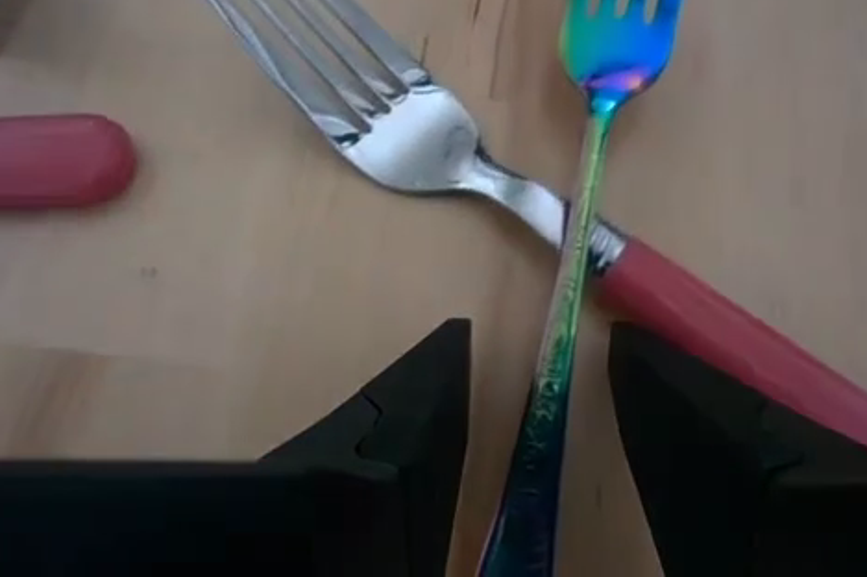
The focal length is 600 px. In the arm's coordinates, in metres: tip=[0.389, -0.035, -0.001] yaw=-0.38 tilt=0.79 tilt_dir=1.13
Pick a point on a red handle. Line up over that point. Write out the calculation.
Red handle: pixel (17, 161)
Where the gripper would land: (550, 354)
Error right in the picture ≈ -0.103 m
Error up in the picture ≈ 0.035 m
Picture right, in the arm's axes = (cos(yaw), sin(yaw)) = (cos(-0.38), sin(-0.38)) = (0.929, -0.371)
Picture up, in the arm's axes = (-sin(yaw), cos(yaw)) = (0.371, 0.929)
Move = error right × picture right + error up × picture up = -0.103 × (0.929, -0.371) + 0.035 × (0.371, 0.929) = (-0.083, 0.071) m
Goal = tip + move = (0.389, -0.035) + (-0.083, 0.071) = (0.306, 0.036) m
Distance to move = √((-0.083)² + 0.071²) = 0.109 m
Lined up to begin with (within 0.02 m)? 0.109 ≥ 0.02, so no
